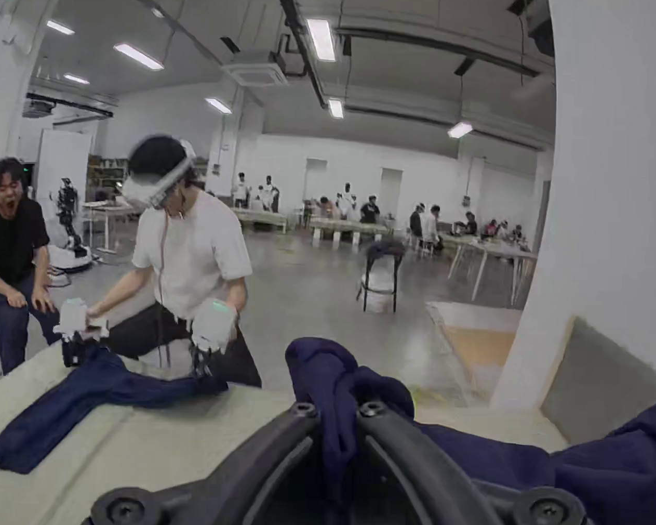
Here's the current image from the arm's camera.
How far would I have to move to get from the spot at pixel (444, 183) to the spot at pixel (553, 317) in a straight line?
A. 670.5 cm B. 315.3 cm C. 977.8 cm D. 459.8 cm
A
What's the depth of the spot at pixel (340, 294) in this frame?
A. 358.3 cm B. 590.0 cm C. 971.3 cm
A
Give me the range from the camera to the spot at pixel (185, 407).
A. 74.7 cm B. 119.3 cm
A
